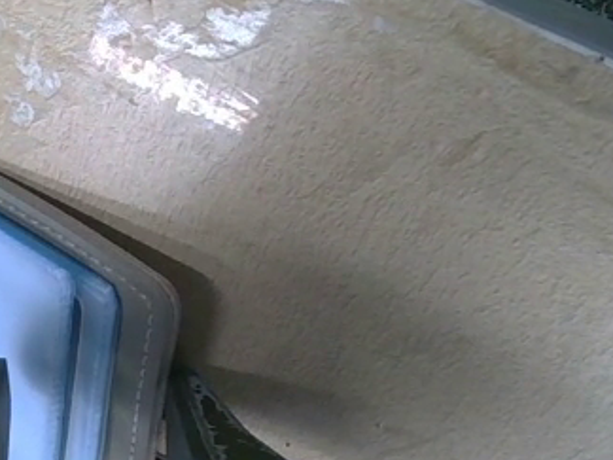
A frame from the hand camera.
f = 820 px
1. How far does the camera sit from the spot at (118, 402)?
around 14.5 centimeters
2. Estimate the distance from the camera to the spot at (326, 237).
around 12.5 centimeters
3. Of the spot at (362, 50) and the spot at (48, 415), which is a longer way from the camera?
the spot at (48, 415)
